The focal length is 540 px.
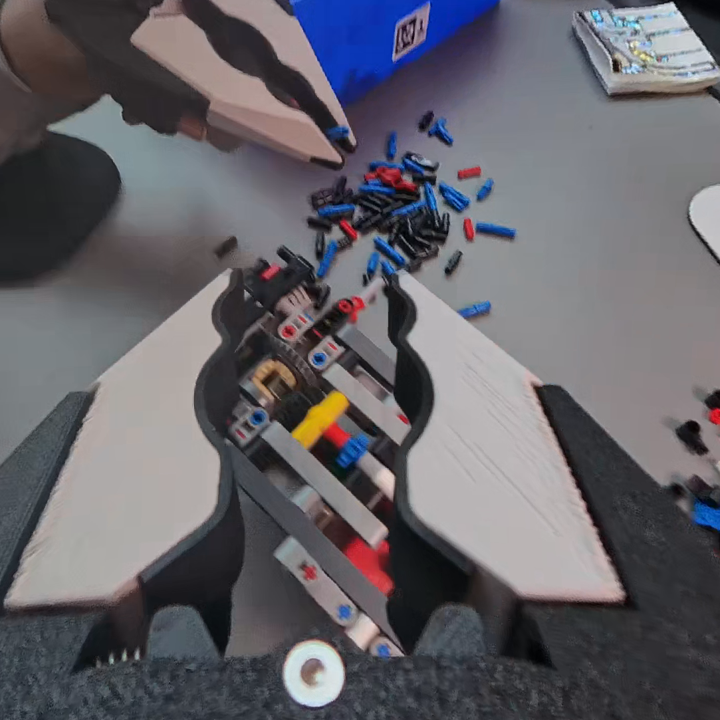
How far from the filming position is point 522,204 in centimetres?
34.5

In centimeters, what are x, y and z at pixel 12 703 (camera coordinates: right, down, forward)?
(-3.4, 3.3, 5.2)

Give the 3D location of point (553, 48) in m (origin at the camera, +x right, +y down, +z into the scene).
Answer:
(0.154, -0.255, 0.431)

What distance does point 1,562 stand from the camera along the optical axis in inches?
2.51

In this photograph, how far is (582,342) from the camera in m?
0.29

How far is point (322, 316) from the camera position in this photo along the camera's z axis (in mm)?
207

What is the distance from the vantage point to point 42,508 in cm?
7.0

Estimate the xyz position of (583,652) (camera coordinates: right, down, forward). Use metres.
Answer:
(0.023, 0.031, 0.061)

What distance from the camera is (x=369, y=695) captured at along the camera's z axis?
53 mm

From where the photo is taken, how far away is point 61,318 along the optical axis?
0.994 ft

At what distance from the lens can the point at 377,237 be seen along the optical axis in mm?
324

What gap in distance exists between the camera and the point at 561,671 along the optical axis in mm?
59
